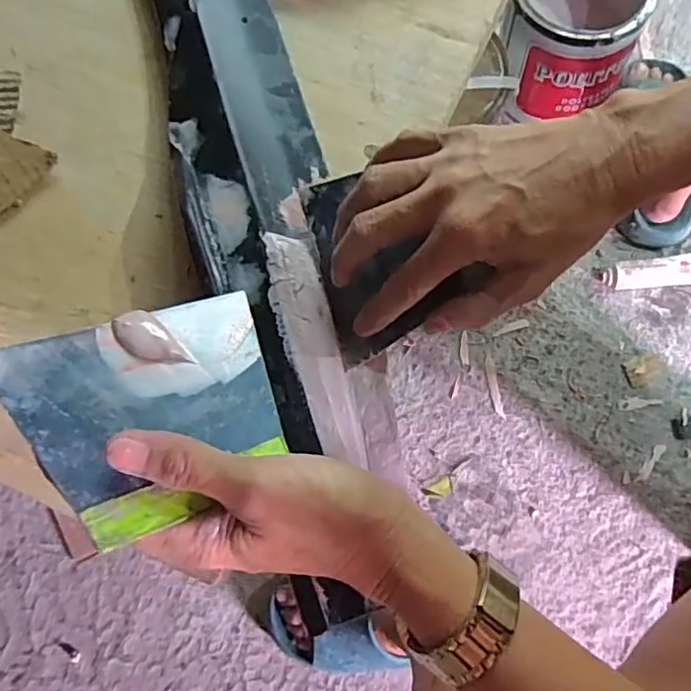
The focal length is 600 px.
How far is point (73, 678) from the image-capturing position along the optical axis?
2.392 feet

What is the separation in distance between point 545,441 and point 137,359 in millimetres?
598

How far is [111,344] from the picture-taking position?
275 millimetres

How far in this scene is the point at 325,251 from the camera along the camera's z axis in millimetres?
367

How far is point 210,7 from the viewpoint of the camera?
427 mm

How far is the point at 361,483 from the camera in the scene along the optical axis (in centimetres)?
23.9

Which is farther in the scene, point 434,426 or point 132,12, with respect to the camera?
point 434,426

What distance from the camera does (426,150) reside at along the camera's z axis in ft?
1.057

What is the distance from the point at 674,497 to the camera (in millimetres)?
709

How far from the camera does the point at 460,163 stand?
0.295 m

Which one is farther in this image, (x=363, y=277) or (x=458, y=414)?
(x=458, y=414)

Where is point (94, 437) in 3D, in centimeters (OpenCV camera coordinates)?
(-9.9, 3.8, 24.9)

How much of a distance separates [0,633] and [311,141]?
0.715 meters

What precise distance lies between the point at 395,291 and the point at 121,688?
0.668 meters

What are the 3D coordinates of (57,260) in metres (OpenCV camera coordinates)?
(-0.182, -0.053, 0.405)

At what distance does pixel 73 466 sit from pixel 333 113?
11.35 inches

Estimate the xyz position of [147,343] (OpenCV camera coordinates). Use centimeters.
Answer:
(-8.7, 0.0, 27.7)

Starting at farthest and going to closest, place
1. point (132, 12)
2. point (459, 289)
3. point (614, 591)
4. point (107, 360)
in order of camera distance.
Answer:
point (614, 591)
point (132, 12)
point (459, 289)
point (107, 360)

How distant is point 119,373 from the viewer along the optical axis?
269 millimetres

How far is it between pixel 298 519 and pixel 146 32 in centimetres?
37.4

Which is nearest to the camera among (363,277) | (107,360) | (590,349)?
(107,360)

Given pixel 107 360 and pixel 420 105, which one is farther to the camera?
pixel 420 105

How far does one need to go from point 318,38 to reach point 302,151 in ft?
0.300
